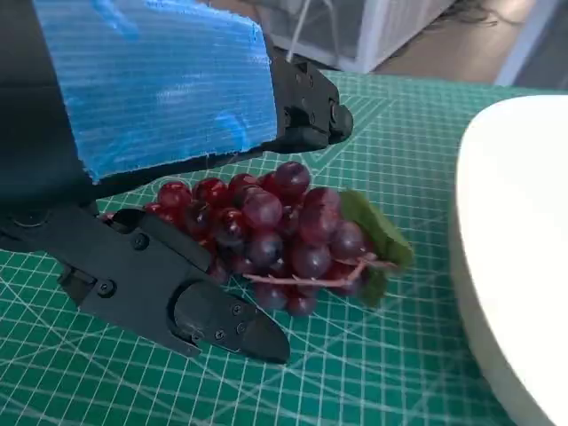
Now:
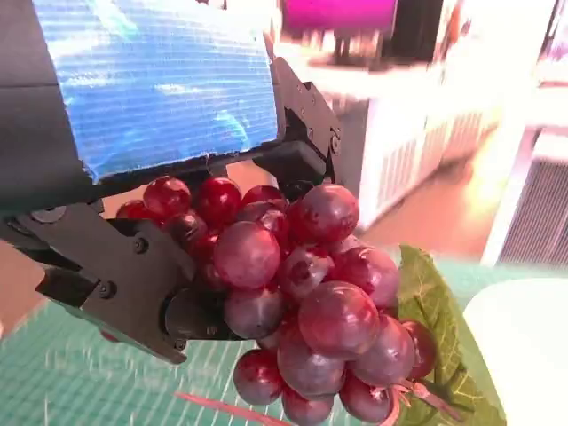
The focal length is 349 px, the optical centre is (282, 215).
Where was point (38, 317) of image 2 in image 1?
hidden
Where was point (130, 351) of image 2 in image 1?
hidden
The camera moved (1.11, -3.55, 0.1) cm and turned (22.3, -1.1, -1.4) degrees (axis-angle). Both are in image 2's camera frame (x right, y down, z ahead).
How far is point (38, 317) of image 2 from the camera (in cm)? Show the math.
Match in image 1: hidden, so can't triangulate
Depth ≈ 27.6 cm
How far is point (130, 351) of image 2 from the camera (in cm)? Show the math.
Match in image 1: hidden, so can't triangulate
Depth ≈ 24.8 cm
